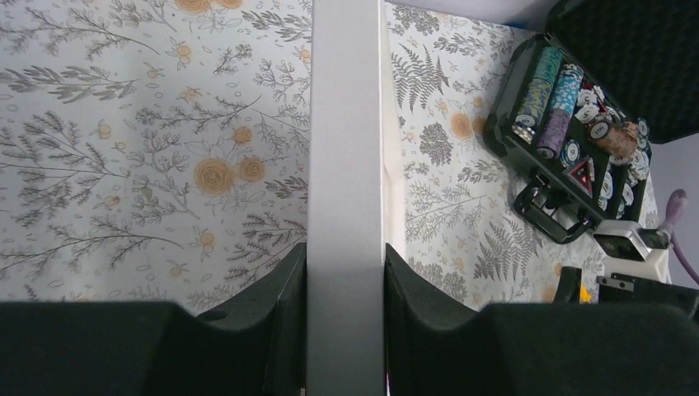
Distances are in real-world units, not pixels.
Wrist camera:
distance between point <101, 199> and point <63, 30>: 16.5cm
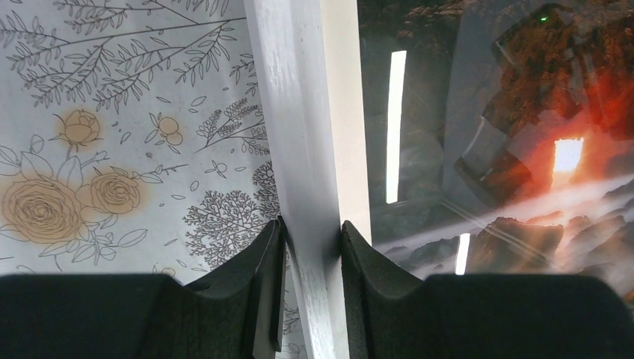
distance between point <428, 170> and point <161, 161>: 15.6cm
